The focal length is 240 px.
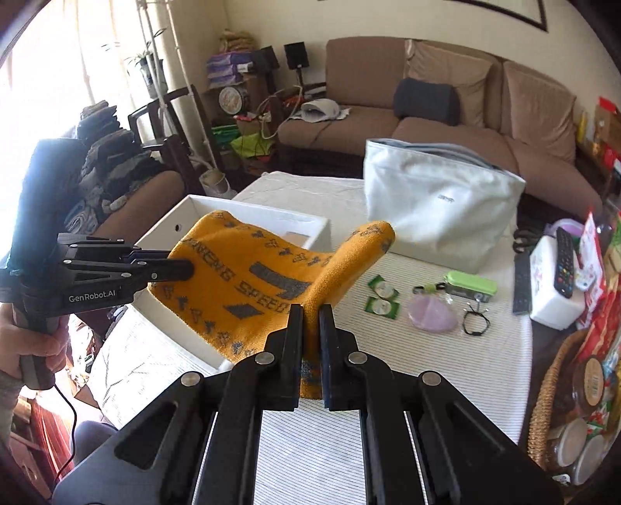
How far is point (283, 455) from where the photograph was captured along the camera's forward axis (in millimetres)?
244

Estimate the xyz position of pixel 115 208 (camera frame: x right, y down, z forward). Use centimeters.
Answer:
(-82.8, -17.9, 76.7)

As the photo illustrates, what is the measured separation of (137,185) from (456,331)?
4.111ft

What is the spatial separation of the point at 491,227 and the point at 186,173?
46.16 inches

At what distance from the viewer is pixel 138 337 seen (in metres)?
0.401

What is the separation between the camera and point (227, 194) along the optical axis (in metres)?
1.404

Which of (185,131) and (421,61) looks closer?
(421,61)

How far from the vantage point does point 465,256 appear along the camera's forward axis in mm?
396

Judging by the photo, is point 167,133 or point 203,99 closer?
point 167,133

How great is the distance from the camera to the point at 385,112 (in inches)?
46.88

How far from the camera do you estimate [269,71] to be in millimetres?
1478

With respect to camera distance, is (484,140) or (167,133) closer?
(484,140)

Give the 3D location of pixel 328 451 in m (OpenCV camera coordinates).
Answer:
(0.027, 0.278, 0.244)

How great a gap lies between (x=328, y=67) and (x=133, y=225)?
5.039 feet

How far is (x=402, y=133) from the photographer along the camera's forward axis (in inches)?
38.17

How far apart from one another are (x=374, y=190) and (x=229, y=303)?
1.193 ft

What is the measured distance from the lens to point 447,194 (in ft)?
1.188

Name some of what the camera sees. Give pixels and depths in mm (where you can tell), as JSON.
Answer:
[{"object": "green case", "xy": [470, 286], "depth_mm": 350}, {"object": "lilac disc", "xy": [432, 314], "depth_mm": 354}, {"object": "black cord", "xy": [476, 319]}]
